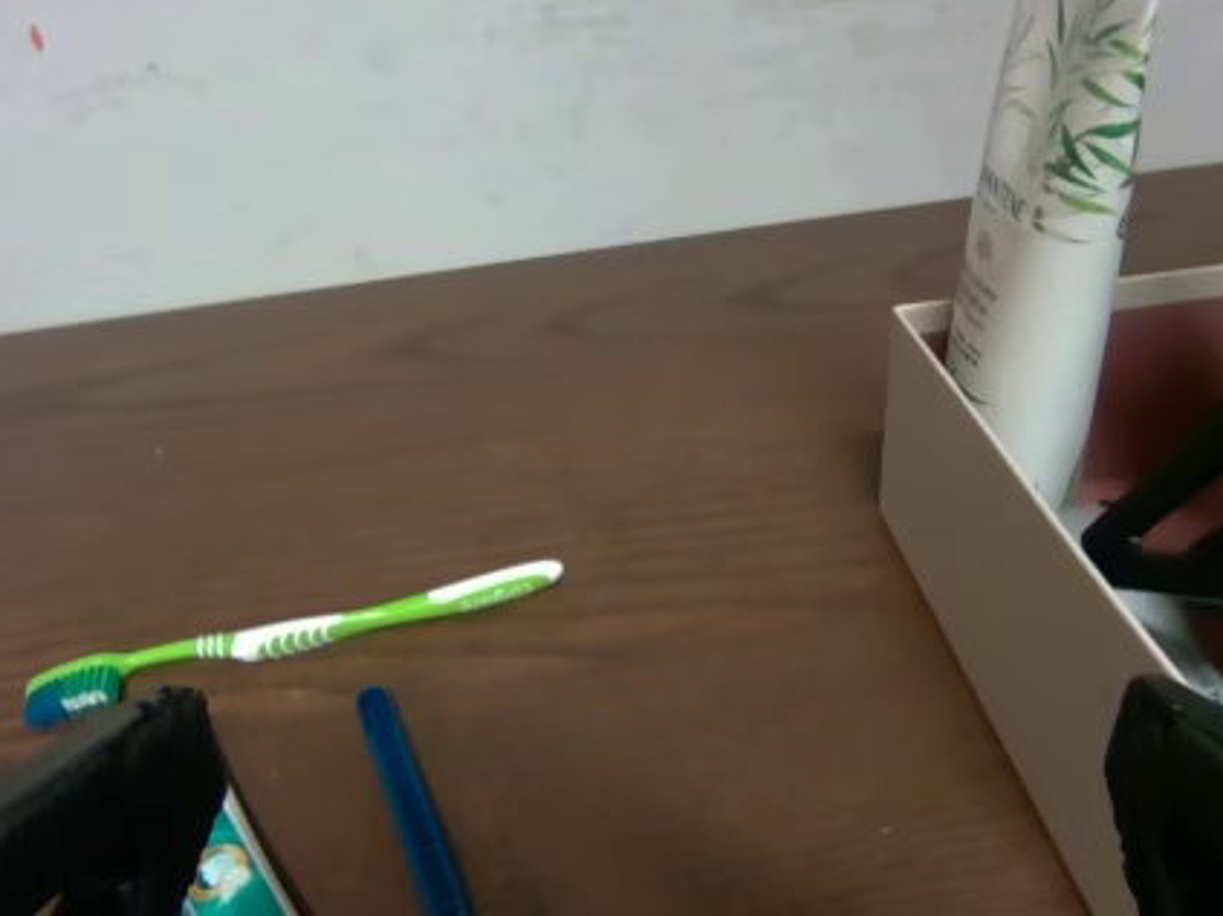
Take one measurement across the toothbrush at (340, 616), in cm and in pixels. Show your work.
Physical size ≈ 18.1 cm
Opposite edges: (26, 702), (548, 560)
Size in the image = sqrt((548 - 26)^2 + (702 - 560)^2) = 541 px
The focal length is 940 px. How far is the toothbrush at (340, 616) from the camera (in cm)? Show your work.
Distance from the camera = focal length * physical size / size in the image = 940 * 18.1 / 541 = 31.4 cm
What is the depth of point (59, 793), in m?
0.073
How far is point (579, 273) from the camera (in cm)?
59.1
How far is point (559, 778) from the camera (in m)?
0.283
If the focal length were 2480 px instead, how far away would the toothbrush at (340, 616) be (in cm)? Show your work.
Distance from the camera = focal length * physical size / size in the image = 2480 * 18.1 / 541 = 83.0 cm
